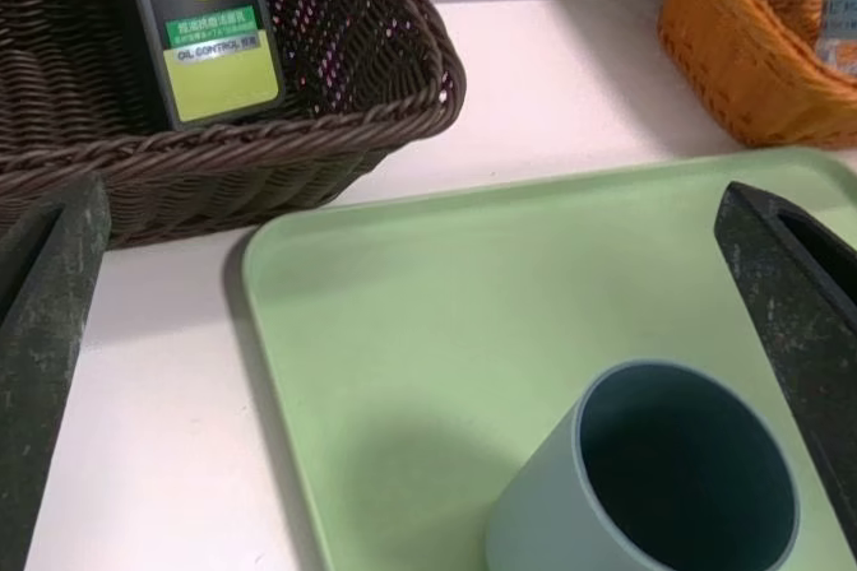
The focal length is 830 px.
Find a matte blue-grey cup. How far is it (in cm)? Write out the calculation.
Position in the image: (644, 520)
Edge pixels: (487, 562), (772, 438)
Size in the image = sqrt((772 - 487)**2 + (562 - 438)**2) = 311 px
Actual size ~ 10.9 cm
Depth = focal length * actual size / size in the image = 830 * 10.9 / 311 = 29.1 cm
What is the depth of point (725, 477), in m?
0.269
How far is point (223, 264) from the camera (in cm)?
38.5
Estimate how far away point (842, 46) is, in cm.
52.6
